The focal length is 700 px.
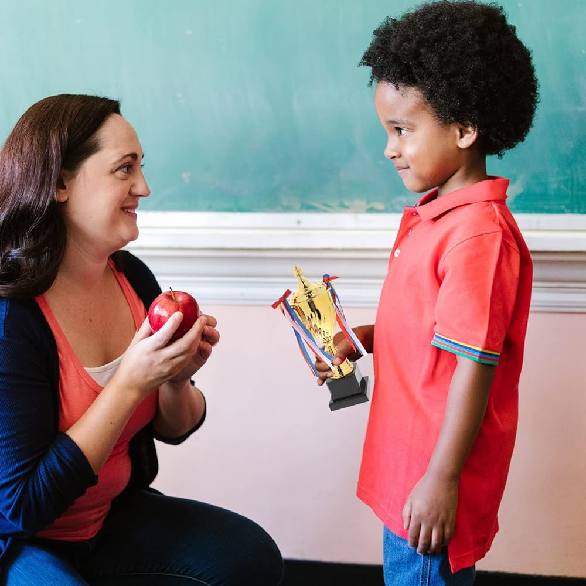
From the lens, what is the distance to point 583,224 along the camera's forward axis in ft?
4.46

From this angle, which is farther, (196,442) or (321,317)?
(196,442)

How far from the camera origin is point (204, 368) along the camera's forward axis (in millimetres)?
1537

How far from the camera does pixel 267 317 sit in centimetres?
149

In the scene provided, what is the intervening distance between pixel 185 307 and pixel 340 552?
84cm

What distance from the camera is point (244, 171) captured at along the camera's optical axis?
1442 mm

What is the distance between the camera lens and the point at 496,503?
3.49ft

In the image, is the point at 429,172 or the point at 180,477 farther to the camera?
the point at 180,477

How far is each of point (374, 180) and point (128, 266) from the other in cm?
52

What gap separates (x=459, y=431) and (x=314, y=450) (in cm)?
65

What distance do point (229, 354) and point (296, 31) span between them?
0.68 meters

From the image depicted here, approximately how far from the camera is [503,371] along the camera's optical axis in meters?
1.04

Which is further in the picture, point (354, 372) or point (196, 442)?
point (196, 442)

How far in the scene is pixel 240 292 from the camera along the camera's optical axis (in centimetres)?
147

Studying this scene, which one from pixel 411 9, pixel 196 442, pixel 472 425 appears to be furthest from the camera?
pixel 196 442

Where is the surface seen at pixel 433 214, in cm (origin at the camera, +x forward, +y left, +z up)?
(103, -21, 12)

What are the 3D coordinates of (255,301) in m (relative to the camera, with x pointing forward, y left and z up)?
(1.48, 0.08, -0.02)

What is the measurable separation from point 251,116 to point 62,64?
408mm

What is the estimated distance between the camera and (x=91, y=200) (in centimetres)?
107

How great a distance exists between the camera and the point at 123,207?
1.10 meters

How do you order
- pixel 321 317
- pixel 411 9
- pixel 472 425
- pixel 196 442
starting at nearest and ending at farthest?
pixel 472 425 → pixel 321 317 → pixel 411 9 → pixel 196 442

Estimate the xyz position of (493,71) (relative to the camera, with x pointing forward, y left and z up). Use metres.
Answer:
(0.98, -0.28, 0.31)

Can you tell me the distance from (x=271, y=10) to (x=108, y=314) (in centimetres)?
67
